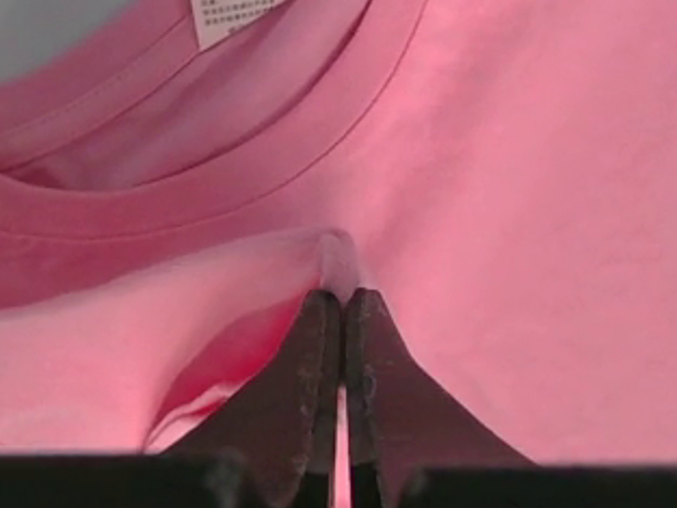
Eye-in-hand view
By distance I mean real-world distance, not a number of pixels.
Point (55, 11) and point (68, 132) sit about 3.6 cm from each other.
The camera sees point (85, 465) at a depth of 3.6 cm.
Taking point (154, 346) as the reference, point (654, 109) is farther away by 4.4 cm.
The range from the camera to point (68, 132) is 25.7 cm.
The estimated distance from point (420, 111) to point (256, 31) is 5.9 cm.
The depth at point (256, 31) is 25.6 cm.
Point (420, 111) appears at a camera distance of 27.5 cm.
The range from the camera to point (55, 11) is 24.6 cm.
